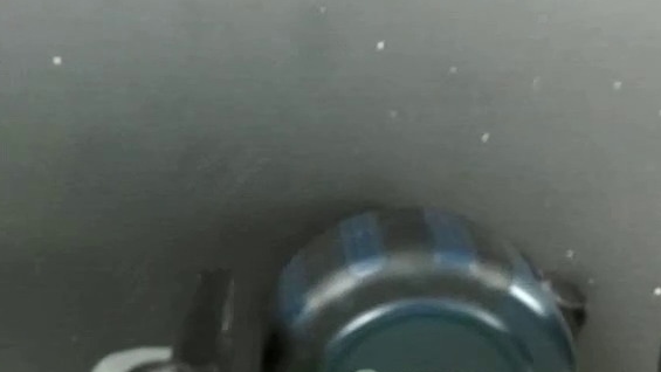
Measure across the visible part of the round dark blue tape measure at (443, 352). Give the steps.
True size ≈ 5.7 cm
Edge pixels: (267, 330), (573, 369)
Size in the image = sqrt((573 - 267)^2 + (369 - 330)^2) = 308 px
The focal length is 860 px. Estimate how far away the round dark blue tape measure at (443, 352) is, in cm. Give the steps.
Distance = focal length * true size / size in the image = 860 * 5.7 / 308 = 15.9 cm
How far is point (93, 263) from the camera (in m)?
0.186
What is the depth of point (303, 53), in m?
0.174
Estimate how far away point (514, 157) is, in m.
0.180
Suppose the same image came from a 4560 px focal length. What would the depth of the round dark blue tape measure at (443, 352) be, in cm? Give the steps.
Distance = focal length * true size / size in the image = 4560 * 5.7 / 308 = 84.4 cm
